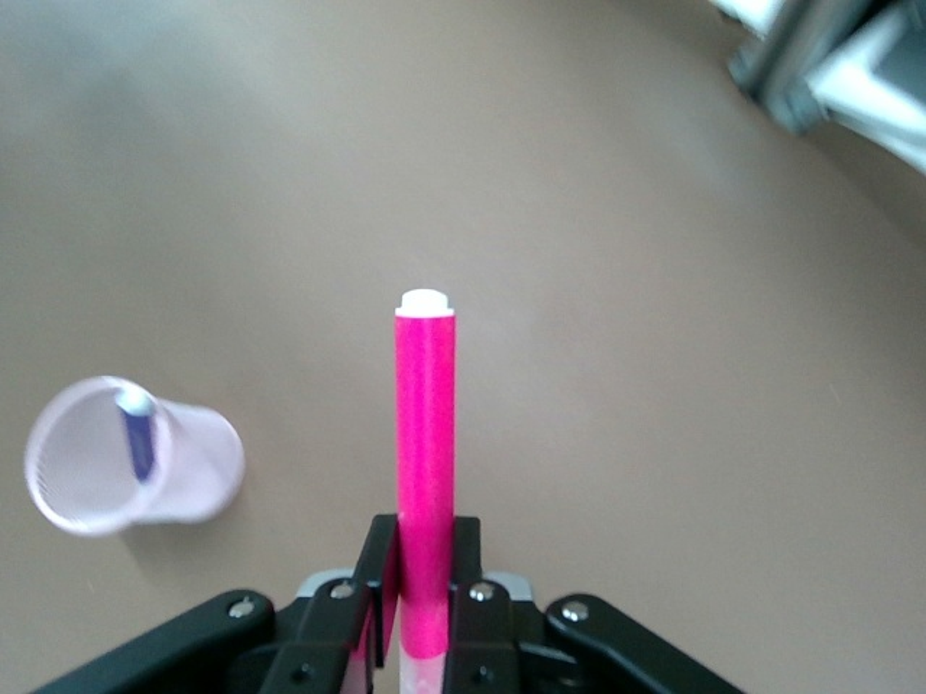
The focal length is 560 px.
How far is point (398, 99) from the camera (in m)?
0.480
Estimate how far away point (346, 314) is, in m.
0.437
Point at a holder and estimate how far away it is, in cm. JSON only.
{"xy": [203, 469], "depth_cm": 38.5}
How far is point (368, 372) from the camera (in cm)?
42.4
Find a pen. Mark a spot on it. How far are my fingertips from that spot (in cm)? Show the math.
Where the fingertips would meet: pixel (429, 552), depth ≈ 16.4 cm
Pen: pixel (426, 450), depth ≈ 13.8 cm
Forward = object depth − fingertip depth = 13.8 − 16.4 = -2.6 cm
Right of the fingertips ≈ 0.1 cm
Down from the fingertips ≈ -3.5 cm
Distance = √(forward² + right² + down²) = √((-2.6)² + 0.1² + (-3.5)²) = 4.4 cm
